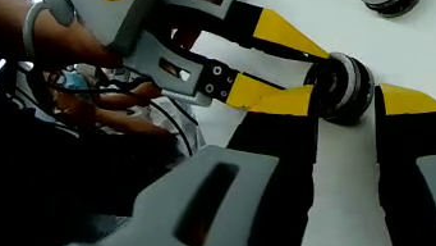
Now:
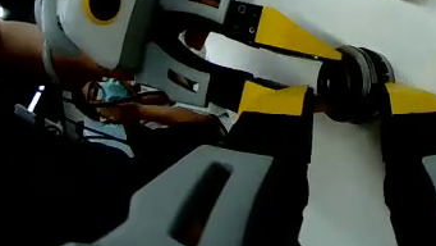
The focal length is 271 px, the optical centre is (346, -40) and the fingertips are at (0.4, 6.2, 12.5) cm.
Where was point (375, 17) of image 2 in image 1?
[358, 31]
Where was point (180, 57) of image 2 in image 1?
[174, 47]
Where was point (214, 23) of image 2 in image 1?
[214, 19]
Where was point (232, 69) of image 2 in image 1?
[224, 64]
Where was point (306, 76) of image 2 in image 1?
[293, 76]
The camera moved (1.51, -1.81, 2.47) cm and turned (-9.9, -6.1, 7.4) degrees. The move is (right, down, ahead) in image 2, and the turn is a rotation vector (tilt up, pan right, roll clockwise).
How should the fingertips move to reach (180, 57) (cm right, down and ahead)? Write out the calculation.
In image 1: (174, 47)
Lens distortion: too large to triangulate
Depth ≈ 13.4 cm
Right of the camera ≈ -10.0 cm
Down from the camera ≈ 5.8 cm
Offset = (right, down, depth) - fingertips = (-10.0, 5.8, 13.4) - (0.4, 6.2, 12.5) = (-10.4, -0.4, 0.9) cm
Would the fingertips close on that exact spot? no
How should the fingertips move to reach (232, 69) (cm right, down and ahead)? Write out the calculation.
In image 1: (224, 64)
Lens distortion: large, but it mostly cancels out here
With the camera's turn undone = (224, 64) rotated by (9.9, 6.1, -7.4) degrees = (273, 22)
Disparity in y = 22 - 69 = -47 px
Pixels from centre = 22 - (-40) = 62 px
Depth = (focal length * move down - pixels from centre * move ahead) / disparity = (271 * (-1.81) - 62 * 2.47) / (-47) = (-490.51 - 153.14) / (-47) = -643.65 / (-47) = 13.7 cm
Right of the camera ≈ -6.6 cm
Down from the camera ≈ 6.3 cm
Offset = (right, down, depth) - fingertips = (-6.6, 6.3, 13.7) - (0.4, 6.2, 12.5) = (-7.0, 0.1, 1.2) cm
Would the fingertips close on that exact spot? no
